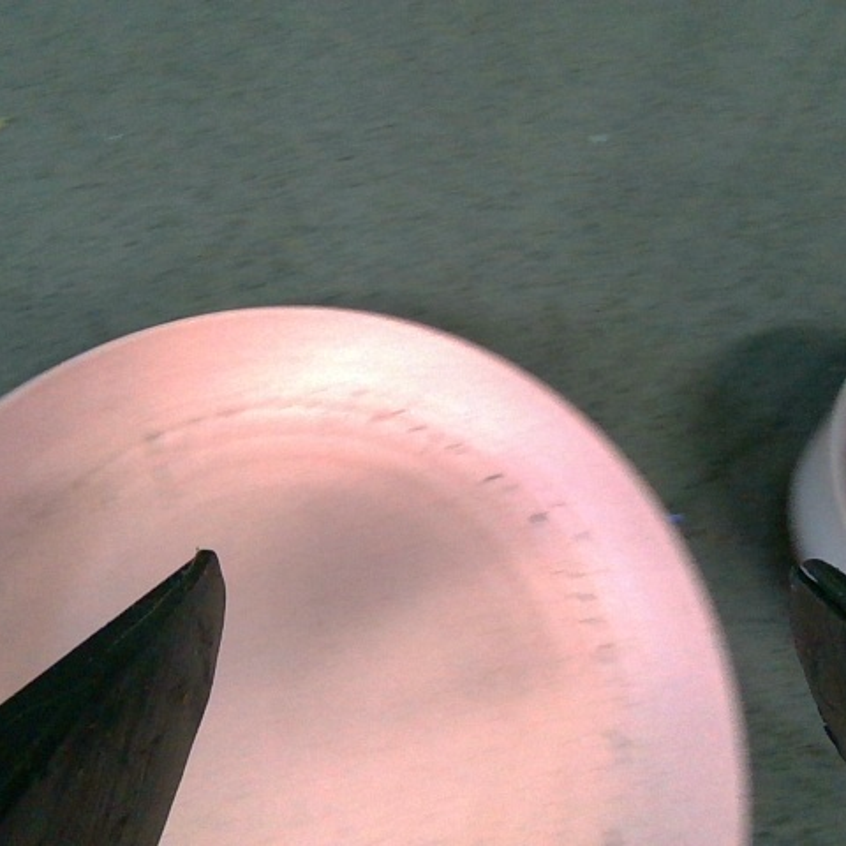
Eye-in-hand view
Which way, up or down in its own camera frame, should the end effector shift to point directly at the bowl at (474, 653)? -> down
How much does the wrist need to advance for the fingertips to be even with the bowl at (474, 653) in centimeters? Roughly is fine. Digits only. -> 6
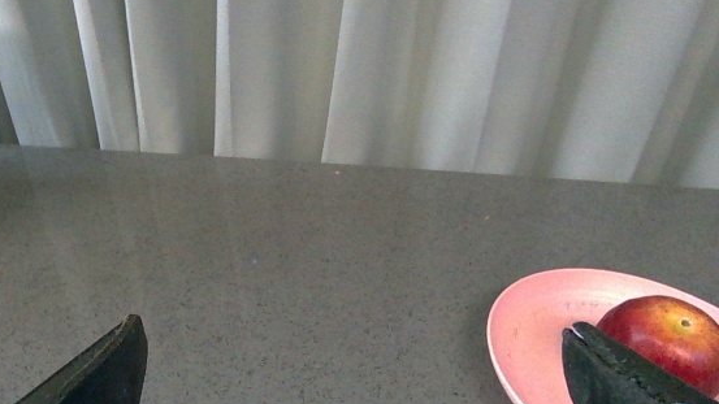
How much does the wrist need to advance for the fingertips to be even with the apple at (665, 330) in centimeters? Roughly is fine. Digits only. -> 19
